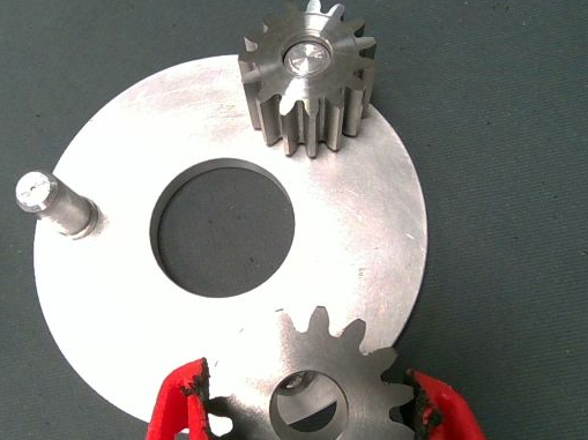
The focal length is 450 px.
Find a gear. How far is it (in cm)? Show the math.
Location: (309, 64)
Edge pixels: (246, 93), (373, 64)
Span in pixels = sqrt((373 - 246)**2 + (93 - 64)**2) = 130 px
Real span ~ 3.8 cm
Distance = focal length * real span / span in pixels = 450 * 3.8 / 130 = 13.2 cm
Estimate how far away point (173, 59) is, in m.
0.174
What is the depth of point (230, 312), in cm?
14.4
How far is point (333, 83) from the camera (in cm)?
12.7
